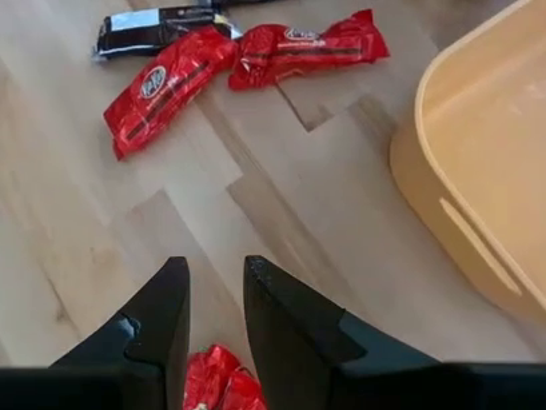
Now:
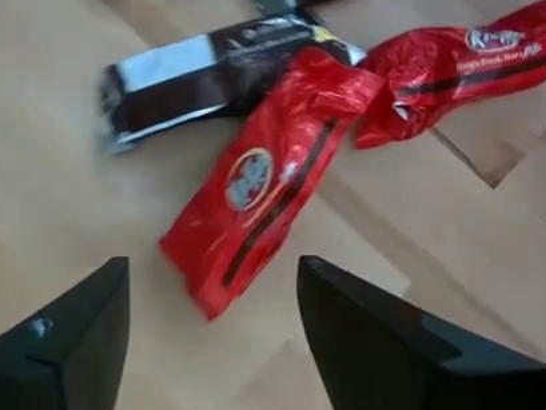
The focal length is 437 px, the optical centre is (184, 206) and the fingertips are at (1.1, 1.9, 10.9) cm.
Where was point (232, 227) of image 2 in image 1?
[140, 107]
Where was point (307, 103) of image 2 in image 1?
[194, 49]
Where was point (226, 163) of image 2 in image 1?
[144, 72]
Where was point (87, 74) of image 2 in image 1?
[96, 21]
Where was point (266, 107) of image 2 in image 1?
[171, 47]
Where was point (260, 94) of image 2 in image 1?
[173, 41]
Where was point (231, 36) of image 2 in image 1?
[171, 12]
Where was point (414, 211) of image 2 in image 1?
[256, 134]
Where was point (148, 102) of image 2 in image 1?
[119, 37]
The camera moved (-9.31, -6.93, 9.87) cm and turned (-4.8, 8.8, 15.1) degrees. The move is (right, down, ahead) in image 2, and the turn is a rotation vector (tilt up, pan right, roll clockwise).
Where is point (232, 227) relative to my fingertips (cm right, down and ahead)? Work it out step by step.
In image 1: (140, 107)
Lens distortion: small
Without the rotation = (140, 107) rotated by (4.8, -8.8, -15.1) degrees = (39, 89)
Shift in x = 39 - 232 = -193 px
Pixels from centre = 39 - 184 = -145 px
Depth = (focal length * move right - pixels from centre * move ahead) / shift = (437 * (-9.31) - (-145) * 9.87) / (-193) = (-4068.47 - (-1431.15)) / (-193) = -2637.32 / (-193) = 13.7 cm
Right of the camera = (x - centre x) * depth / focal length = (232 - 184) * 13.7 / 437 = 1.5 cm
Down from the camera = (y - centre y) * depth / focal length = (227 - 206) * 13.7 / 437 = 0.7 cm
From the fingertips = (right, down, depth) - fingertips = (1.5, 0.7, 13.7) - (1.1, 1.9, 10.9) = (0.4, -1.2, 2.8) cm
Would the fingertips close on that exact spot? no
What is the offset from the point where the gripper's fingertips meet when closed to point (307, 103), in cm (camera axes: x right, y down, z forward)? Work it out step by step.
In image 1: (194, 49)
Lens distortion: small
Without the rotation = (194, 49) rotated by (4.8, -8.8, -15.1) degrees = (78, 16)
Shift in x = 78 - 307 = -229 px
Pixels from centre = 78 - 184 = -106 px
Depth = (focal length * move right - pixels from centre * move ahead) / shift = (437 * (-9.31) - (-106) * 9.87) / (-229) = (-4068.47 - (-1046.22)) / (-229) = -3022.25 / (-229) = 13.2 cm
Right of the camera = (x - centre x) * depth / focal length = (307 - 184) * 13.2 / 437 = 3.7 cm
Down from the camera = (y - centre y) * depth / focal length = (103 - 206) * 13.2 / 437 = -3.1 cm
From the fingertips = (right, down, depth) - fingertips = (3.7, -3.1, 13.2) - (1.1, 1.9, 10.9) = (2.6, -5.0, 2.3) cm
Would the fingertips close on that exact spot? no
